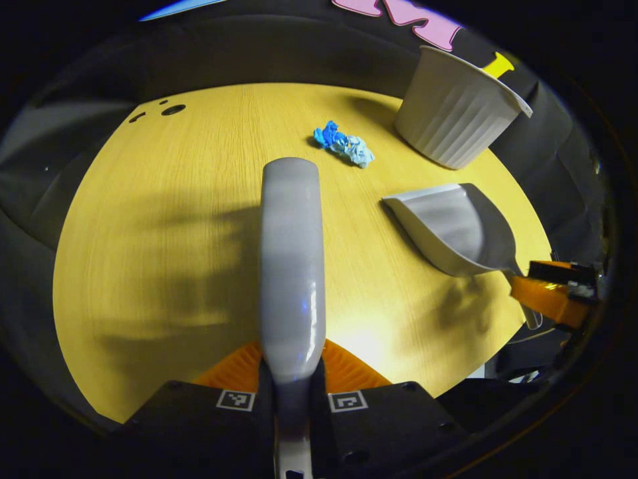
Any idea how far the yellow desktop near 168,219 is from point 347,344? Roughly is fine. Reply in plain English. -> Roughly 22 centimeters.
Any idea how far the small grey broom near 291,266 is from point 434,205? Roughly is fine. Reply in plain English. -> Roughly 26 centimeters.
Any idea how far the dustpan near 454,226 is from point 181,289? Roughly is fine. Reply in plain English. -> Roughly 34 centimeters.
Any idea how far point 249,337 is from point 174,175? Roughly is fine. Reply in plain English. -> Roughly 22 centimeters.
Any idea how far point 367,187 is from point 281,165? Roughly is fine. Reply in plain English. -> Roughly 16 centimeters.
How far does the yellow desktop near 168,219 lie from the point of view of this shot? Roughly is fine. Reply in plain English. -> Somewhere near 18 centimeters.
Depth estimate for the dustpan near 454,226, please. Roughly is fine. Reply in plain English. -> I'd say 26 centimeters.
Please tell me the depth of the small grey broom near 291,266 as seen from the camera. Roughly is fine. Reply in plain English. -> The small grey broom near 291,266 sits about 10 centimeters away.
